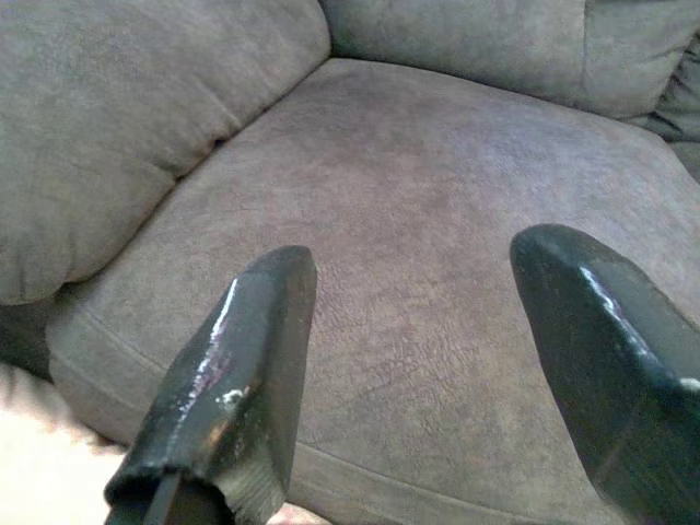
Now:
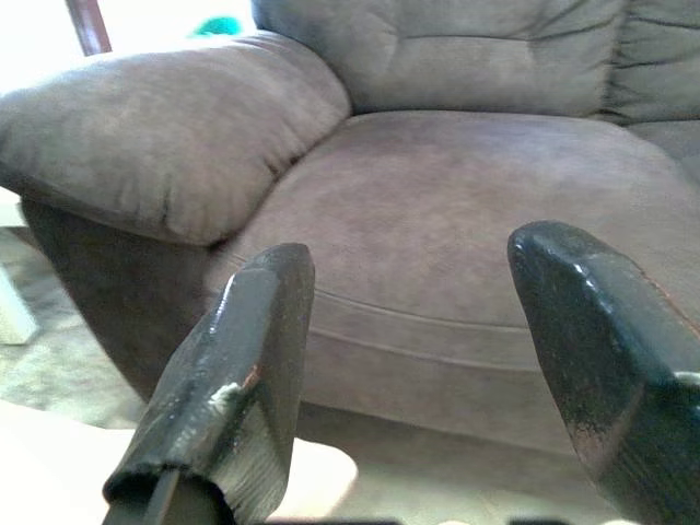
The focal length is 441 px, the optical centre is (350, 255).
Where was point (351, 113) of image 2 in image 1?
[328, 54]
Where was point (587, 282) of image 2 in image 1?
on the gripper
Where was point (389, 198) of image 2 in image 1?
[328, 256]
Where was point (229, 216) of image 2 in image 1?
[70, 263]
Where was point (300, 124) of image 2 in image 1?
[236, 83]
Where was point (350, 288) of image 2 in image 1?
hidden
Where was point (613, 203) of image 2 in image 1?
hidden
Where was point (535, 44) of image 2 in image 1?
[594, 4]
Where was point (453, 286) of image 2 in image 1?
[384, 429]
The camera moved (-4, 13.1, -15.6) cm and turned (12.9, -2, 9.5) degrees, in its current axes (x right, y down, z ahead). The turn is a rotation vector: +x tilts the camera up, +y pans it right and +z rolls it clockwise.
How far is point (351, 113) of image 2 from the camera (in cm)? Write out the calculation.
In image 1: (328, 54)
Lens distortion: small
With the camera's turn undone = (328, 54) rotated by (-12.9, 2, -9.5) degrees = (322, 169)
Shift in y = 169 - 113 = 56 px
Pixels from centre = 169 - 255 = -86 px
Depth = (focal length * move down - pixels from centre * move ahead) / shift = (441 * 13.1 - (-86) * (-15.6)) / 56 = (5777.1 - 1341.6) / 56 = 4435.5 / 56 = 79.2 cm
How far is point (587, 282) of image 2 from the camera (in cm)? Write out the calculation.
In image 1: it moves with the camera, so can't triangulate
Depth by eye: about 6.8 cm
